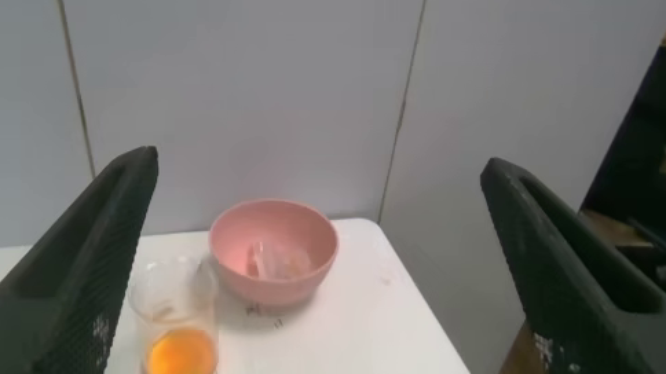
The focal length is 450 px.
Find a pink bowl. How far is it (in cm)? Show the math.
Pixel: (282, 223)
Edge pixels: (213, 253), (335, 253)
Size in pixels = 335 - 213 = 122 px
Real size ~ 14.0 cm
Depth = focal length * real size / size in pixels = 450 * 14.0 / 122 = 51.6 cm
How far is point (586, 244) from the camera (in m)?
0.09
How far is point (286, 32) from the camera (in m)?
0.51
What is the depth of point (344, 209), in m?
0.67
